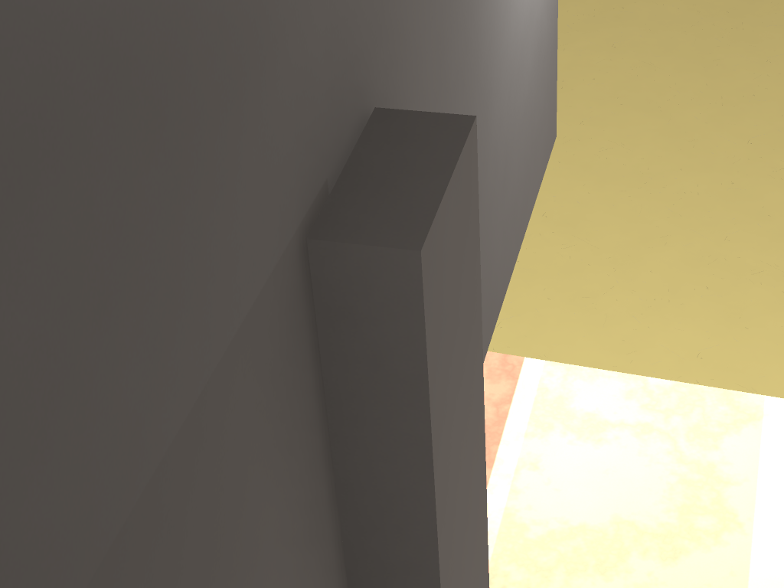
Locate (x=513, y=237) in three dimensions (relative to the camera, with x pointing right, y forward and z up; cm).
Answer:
(4.9, 57.9, 2.3)

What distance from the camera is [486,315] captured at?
1.768 ft

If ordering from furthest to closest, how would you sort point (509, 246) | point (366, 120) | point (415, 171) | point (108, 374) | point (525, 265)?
point (525, 265)
point (509, 246)
point (366, 120)
point (415, 171)
point (108, 374)

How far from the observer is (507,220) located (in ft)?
1.84

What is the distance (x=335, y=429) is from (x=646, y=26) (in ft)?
7.51

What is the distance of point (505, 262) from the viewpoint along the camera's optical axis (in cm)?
56.8

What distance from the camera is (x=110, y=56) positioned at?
0.684ft

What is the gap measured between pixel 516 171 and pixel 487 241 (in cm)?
5.6

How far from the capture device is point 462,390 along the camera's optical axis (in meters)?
0.36

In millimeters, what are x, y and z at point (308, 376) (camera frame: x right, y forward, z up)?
(-19, 323, -18)

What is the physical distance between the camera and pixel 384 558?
14.27 inches

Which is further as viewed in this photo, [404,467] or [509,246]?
[509,246]

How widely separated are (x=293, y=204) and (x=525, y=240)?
1.76 metres

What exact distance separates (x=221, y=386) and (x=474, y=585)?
170 millimetres

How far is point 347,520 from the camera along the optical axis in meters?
0.36

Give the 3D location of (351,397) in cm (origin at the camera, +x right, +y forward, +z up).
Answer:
(-0.9, 33.1, -2.4)

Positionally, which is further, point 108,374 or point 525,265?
point 525,265

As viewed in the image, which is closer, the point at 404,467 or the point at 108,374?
the point at 108,374

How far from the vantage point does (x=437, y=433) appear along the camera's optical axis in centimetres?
33.8

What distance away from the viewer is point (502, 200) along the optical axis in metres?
0.55

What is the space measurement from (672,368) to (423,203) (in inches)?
60.58

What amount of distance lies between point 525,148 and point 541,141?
42 mm

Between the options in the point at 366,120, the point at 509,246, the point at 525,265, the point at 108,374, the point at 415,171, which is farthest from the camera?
the point at 525,265
